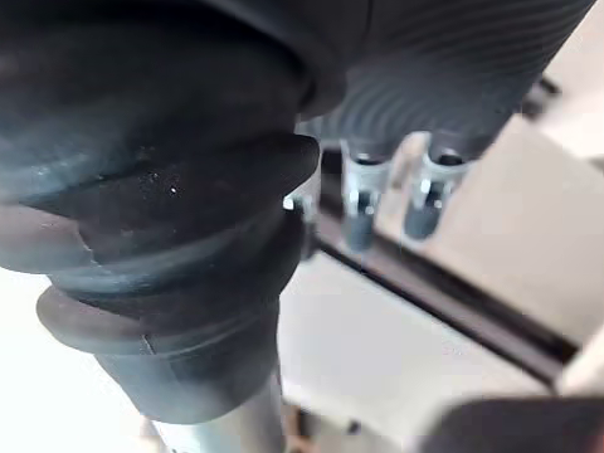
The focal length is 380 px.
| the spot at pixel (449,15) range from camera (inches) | 2.6 |
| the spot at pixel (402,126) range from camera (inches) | 4.0 |
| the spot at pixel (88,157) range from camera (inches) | 2.0 |
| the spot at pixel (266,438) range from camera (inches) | 3.6 |
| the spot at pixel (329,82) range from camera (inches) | 2.6 |
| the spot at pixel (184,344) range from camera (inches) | 2.7 |
